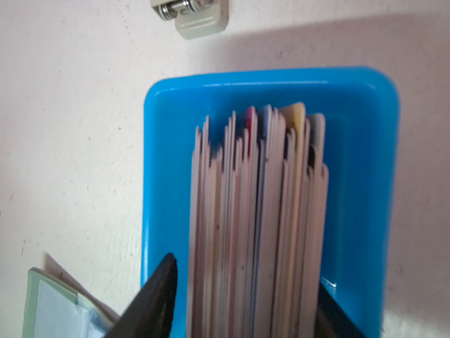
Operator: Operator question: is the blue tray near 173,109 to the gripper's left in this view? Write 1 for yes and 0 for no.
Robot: 1
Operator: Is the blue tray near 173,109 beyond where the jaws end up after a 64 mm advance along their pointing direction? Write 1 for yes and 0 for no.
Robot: 0
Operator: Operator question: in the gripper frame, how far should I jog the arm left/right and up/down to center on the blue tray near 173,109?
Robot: 24 mm left, then 53 mm up
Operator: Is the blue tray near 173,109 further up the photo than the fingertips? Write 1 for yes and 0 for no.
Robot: 1
